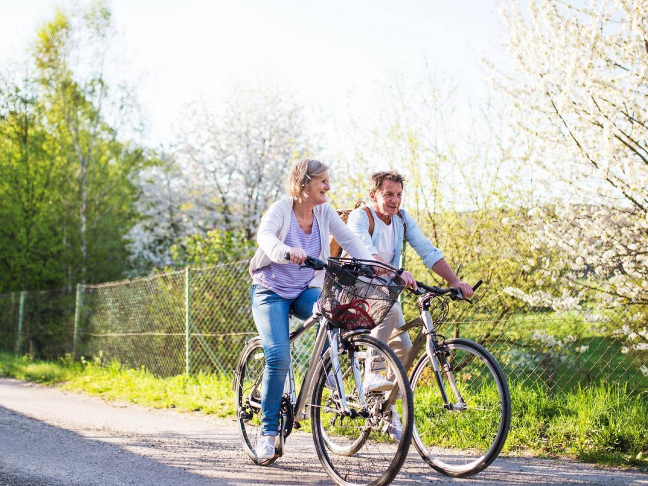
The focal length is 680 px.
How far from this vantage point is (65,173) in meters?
21.7

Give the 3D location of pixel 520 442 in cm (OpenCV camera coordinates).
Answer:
(134, 136, 468)

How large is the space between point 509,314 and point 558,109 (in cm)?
192

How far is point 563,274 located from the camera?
6.32m

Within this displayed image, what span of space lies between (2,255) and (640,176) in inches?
697

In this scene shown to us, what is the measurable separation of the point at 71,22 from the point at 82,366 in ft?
50.4

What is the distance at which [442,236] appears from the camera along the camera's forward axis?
25.0 ft

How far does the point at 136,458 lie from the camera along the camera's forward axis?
4.48 meters

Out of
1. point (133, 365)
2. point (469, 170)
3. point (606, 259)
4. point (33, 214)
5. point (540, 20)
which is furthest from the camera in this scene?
point (33, 214)

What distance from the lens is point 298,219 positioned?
4149mm

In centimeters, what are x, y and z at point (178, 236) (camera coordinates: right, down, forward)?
(-565, -25, 2614)

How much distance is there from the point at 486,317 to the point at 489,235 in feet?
3.07

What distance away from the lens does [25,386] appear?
1007 centimetres

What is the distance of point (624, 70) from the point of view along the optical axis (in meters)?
6.02

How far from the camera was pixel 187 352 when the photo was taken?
27.5ft

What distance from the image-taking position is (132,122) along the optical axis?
24239 millimetres

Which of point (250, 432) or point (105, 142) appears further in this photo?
point (105, 142)

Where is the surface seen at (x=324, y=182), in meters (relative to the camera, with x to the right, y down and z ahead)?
(0.00, -0.36, 4.07)

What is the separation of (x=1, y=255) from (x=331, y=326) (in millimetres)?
17642

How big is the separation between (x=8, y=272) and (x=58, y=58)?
7.65 metres

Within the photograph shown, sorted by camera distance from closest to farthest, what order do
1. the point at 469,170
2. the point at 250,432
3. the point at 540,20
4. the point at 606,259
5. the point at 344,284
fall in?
the point at 344,284, the point at 250,432, the point at 606,259, the point at 540,20, the point at 469,170

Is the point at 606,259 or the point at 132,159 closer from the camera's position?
the point at 606,259

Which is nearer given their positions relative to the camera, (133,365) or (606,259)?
(606,259)
